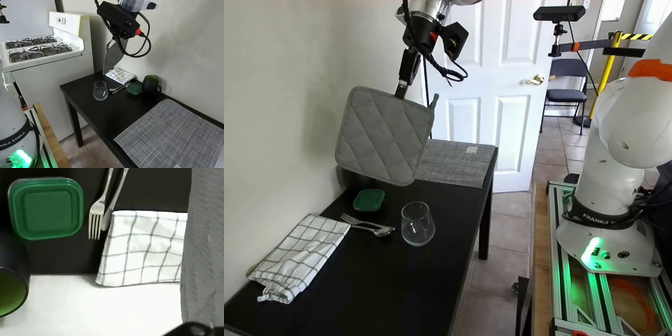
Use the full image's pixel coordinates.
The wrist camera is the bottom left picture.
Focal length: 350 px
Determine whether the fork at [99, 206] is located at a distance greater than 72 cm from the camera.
nope

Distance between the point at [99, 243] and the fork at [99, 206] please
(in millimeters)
70 mm

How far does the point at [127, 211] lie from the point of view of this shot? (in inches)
22.1 in

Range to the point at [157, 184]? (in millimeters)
551 mm

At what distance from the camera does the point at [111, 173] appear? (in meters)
0.512 m

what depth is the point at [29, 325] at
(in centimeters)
52.6 cm

